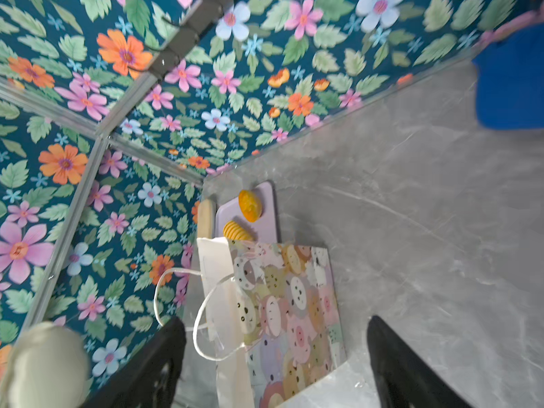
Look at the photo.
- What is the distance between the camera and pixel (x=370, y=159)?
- about 544mm
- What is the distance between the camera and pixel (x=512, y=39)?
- about 379mm
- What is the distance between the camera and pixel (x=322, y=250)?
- about 524mm
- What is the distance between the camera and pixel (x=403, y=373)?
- about 69mm
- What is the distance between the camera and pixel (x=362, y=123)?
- about 585mm
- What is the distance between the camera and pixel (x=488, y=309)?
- about 351mm
